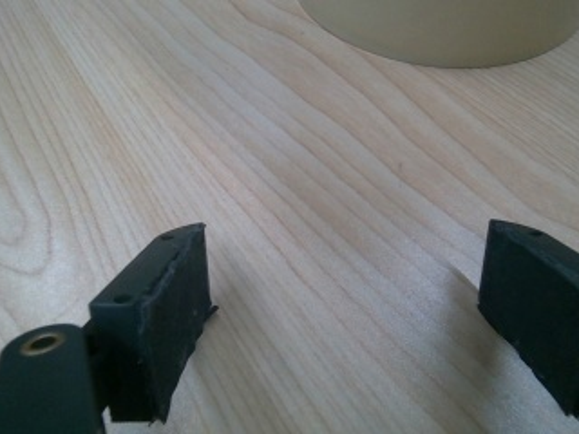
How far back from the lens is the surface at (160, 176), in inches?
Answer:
I'd estimate 5.0 inches.
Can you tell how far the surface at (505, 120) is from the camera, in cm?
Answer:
Approximately 13.1 centimetres.
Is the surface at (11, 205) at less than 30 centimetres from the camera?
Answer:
yes
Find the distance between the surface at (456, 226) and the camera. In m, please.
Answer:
Approximately 0.112 metres.
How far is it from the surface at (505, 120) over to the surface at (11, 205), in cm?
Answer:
My estimate is 16.3 centimetres.
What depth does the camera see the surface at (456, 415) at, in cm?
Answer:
That's 8.8 centimetres.
